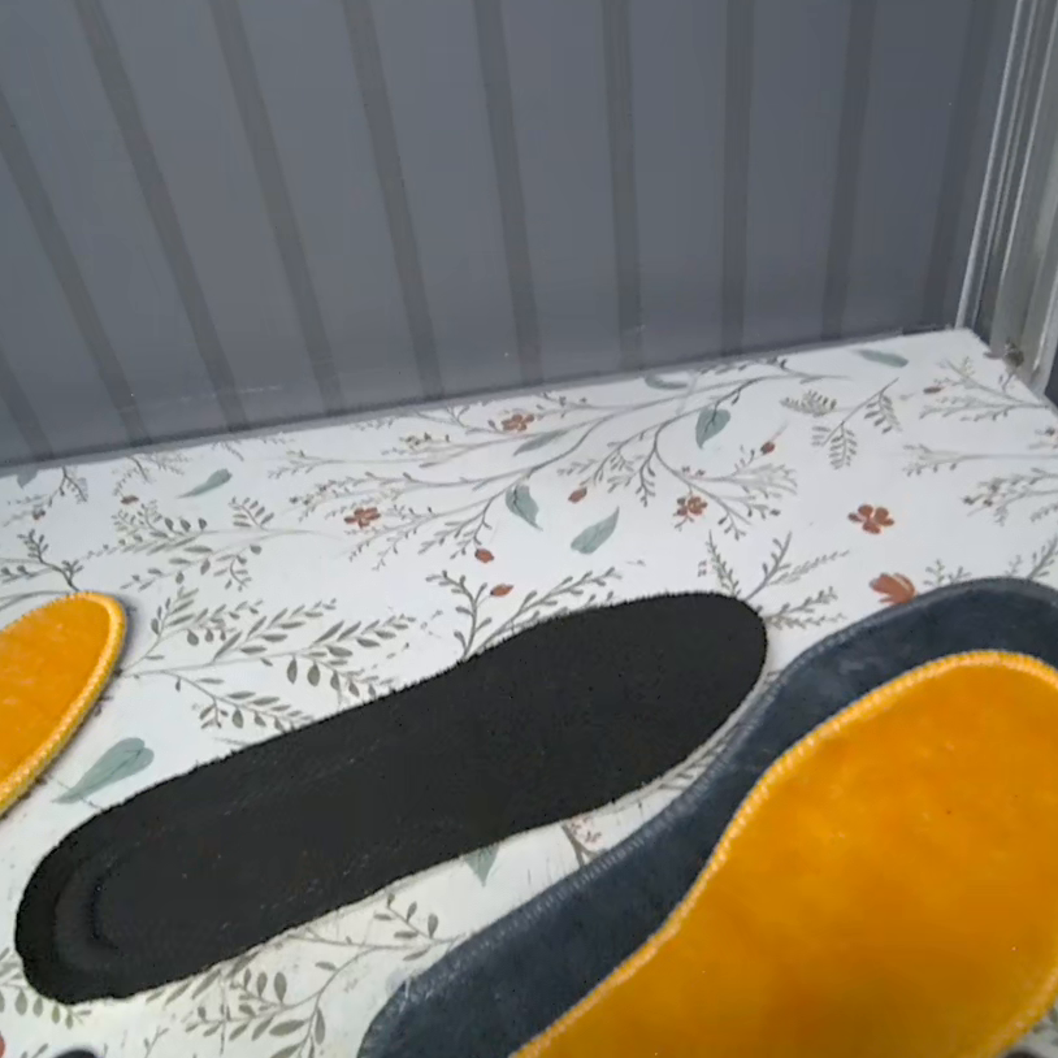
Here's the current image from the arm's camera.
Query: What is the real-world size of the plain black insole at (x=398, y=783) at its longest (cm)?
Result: 23.5 cm
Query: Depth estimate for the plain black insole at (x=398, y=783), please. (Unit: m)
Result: 0.266 m
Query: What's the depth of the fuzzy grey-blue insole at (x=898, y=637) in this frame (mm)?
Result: 288 mm
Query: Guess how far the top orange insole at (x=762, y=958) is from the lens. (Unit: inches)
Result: 8.1 in
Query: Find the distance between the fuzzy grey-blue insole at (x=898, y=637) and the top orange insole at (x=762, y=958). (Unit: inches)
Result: 4.9 in
